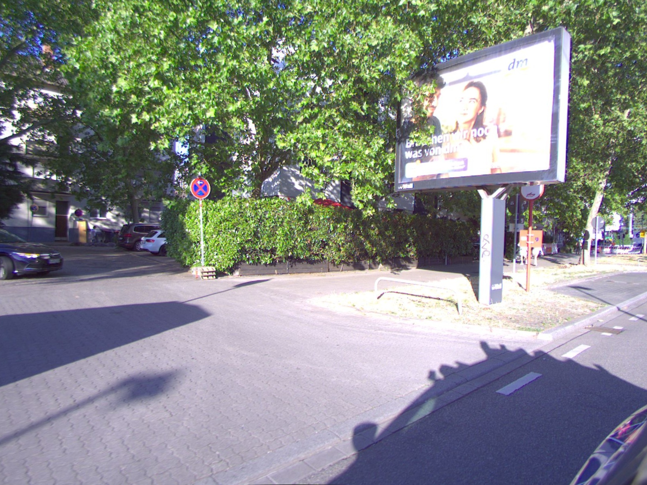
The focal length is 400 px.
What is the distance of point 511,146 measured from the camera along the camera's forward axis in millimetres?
8595

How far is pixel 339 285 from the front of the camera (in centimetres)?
1113

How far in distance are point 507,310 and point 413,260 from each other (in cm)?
1134

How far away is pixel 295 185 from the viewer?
2297cm

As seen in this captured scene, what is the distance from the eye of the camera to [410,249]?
19629 mm

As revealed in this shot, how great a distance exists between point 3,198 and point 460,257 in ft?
75.0

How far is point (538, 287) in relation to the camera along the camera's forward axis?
11173 millimetres

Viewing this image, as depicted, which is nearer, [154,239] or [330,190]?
[154,239]

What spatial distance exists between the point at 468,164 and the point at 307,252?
6.33 m

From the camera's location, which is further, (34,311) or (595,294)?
(595,294)

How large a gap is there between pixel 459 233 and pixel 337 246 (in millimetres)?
9714

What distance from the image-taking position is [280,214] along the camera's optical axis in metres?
12.4

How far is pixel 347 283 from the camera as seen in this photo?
37.9ft

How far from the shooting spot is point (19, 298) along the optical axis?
23.9ft

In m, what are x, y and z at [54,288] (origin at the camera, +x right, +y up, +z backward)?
(-5.96, -0.99, -8.54)

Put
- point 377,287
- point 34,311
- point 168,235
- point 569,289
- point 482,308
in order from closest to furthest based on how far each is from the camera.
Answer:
point 34,311
point 482,308
point 377,287
point 569,289
point 168,235

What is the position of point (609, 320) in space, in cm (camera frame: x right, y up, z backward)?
(527, -139, -782)

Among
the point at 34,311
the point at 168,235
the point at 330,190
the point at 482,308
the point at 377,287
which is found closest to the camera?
the point at 34,311

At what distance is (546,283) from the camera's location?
12.1 meters

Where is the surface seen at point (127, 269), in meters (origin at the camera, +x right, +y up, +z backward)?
(-6.88, -0.93, -13.70)

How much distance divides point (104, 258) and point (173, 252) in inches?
267

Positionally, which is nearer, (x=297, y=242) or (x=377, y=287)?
(x=377, y=287)

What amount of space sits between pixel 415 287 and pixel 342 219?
4883 mm
